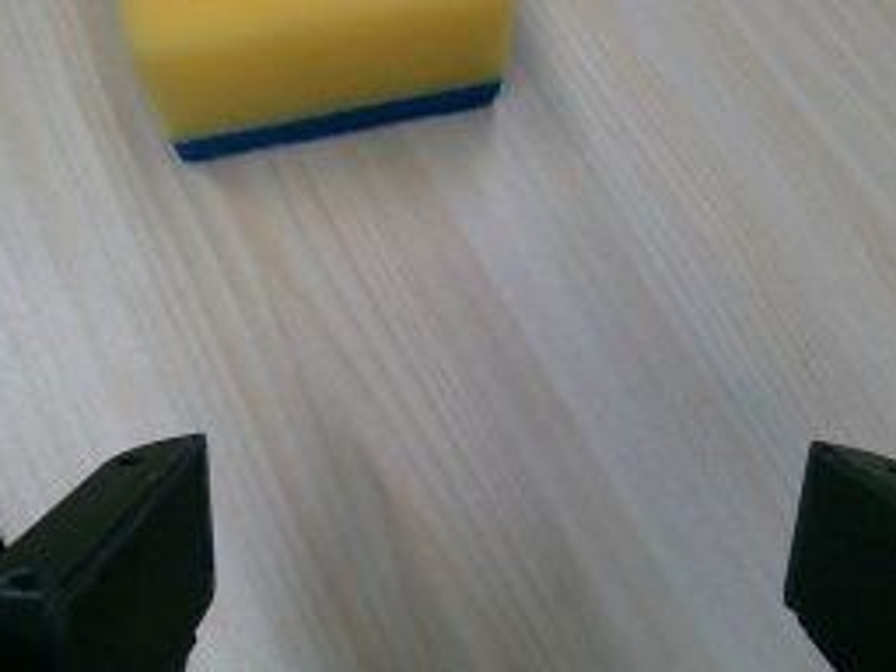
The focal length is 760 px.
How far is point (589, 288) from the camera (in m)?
0.156
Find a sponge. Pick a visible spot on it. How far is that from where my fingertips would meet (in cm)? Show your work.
Where the fingertips would meet: pixel (485, 478), depth ≈ 11.2 cm
Sponge: pixel (316, 61), depth ≈ 13.8 cm
Forward = object depth - fingertip depth = 13.8 - 11.2 = 2.6 cm
Right of the fingertips ≈ -2.9 cm
Down from the fingertips ≈ -7.4 cm
Total distance = sqrt(forward^2 + right^2 + down^2) = sqrt(2.6^2 + (-2.9)^2 + (-7.4)^2) = 8.4 cm
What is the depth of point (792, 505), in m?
0.148
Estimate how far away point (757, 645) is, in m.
0.143
